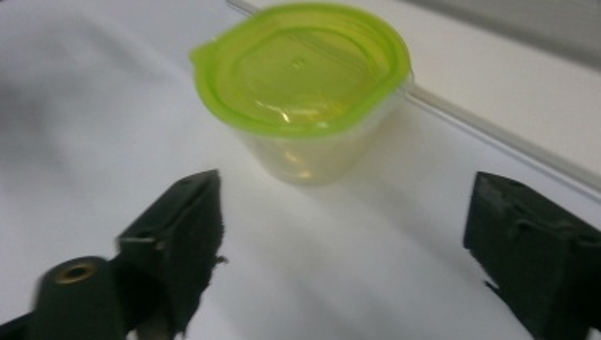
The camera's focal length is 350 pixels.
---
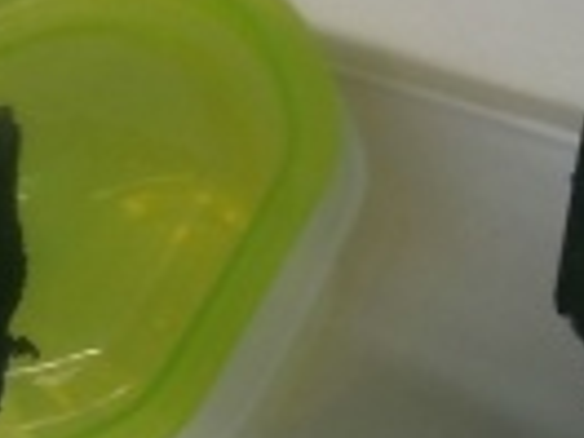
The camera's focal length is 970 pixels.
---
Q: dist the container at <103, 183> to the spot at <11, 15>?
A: Approx. 4.3 cm
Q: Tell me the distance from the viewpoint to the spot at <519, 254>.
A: Approx. 18.8 cm
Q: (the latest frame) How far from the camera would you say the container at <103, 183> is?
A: Approx. 15.8 cm
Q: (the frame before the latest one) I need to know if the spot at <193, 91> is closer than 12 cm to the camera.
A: No
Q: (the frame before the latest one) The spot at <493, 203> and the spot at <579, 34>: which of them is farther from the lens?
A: The spot at <579, 34>
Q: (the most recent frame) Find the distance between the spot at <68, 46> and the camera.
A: Approx. 17.2 cm
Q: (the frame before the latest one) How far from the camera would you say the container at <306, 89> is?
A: Approx. 17.5 cm
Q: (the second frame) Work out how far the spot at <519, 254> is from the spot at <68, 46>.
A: Approx. 9.3 cm
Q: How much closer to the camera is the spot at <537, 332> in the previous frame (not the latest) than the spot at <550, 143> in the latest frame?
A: 12.7 cm
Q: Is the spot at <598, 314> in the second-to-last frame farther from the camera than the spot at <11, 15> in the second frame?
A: No
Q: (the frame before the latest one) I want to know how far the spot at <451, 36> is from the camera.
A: Approx. 25.1 cm
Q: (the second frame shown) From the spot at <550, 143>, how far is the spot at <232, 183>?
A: Approx. 8.0 cm
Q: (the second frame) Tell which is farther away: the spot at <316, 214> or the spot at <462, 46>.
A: The spot at <462, 46>
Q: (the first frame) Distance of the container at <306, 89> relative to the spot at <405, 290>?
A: Approx. 10.8 cm
